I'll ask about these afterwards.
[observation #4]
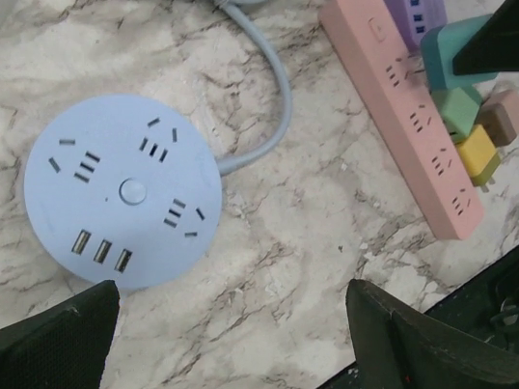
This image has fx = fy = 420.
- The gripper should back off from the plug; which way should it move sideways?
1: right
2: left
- 2
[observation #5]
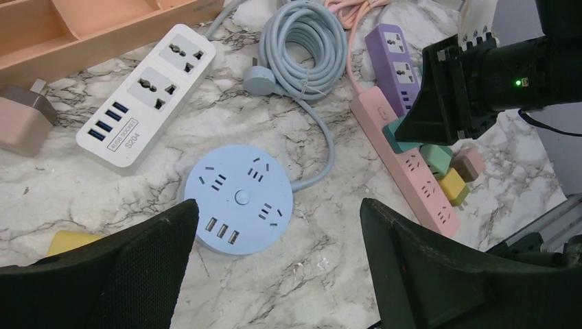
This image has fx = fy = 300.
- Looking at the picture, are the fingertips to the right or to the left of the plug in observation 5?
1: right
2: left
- 1
